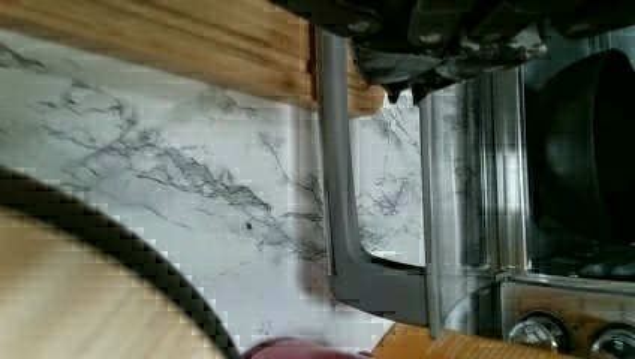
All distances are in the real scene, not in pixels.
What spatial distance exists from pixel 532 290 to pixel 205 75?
0.952 ft

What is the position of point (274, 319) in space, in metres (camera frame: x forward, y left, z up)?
(0.260, 0.028, -0.082)

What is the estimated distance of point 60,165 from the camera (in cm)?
19.3

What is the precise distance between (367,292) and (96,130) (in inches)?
5.93

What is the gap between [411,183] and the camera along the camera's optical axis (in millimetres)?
356

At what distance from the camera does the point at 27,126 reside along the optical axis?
18.6cm

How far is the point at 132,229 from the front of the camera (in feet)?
0.692

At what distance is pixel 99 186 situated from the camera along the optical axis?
0.203 meters

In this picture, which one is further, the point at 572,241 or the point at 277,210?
the point at 572,241

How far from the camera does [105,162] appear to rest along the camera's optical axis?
20.5cm

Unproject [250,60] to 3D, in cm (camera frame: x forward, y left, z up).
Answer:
(23.7, 3.8, 5.8)

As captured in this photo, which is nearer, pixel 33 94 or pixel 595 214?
pixel 33 94

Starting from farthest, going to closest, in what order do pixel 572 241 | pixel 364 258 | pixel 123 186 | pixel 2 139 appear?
1. pixel 572 241
2. pixel 364 258
3. pixel 123 186
4. pixel 2 139

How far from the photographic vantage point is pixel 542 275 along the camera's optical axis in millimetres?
352

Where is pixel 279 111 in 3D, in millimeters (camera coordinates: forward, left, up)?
(272, 26, 37)

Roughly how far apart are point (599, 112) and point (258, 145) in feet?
1.084

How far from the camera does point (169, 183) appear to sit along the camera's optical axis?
224 millimetres

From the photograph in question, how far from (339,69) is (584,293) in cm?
24.3

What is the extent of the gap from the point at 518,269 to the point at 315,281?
0.596 feet

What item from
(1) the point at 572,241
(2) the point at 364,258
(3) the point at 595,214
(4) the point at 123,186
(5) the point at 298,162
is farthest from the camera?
(1) the point at 572,241

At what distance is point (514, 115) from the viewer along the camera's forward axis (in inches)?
14.86

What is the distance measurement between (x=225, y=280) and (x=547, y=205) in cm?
28.5

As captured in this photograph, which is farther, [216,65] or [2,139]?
[216,65]
